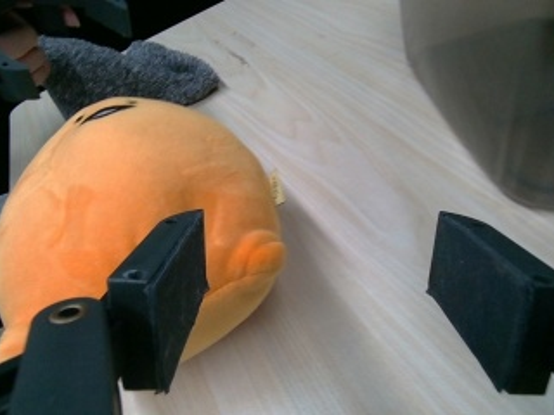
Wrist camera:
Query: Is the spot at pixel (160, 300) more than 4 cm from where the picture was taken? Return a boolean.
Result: true
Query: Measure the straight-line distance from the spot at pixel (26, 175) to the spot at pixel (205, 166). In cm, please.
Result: 8.2 cm
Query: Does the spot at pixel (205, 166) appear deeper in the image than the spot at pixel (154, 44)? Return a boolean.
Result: false
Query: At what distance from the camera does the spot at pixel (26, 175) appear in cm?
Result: 16.9 cm
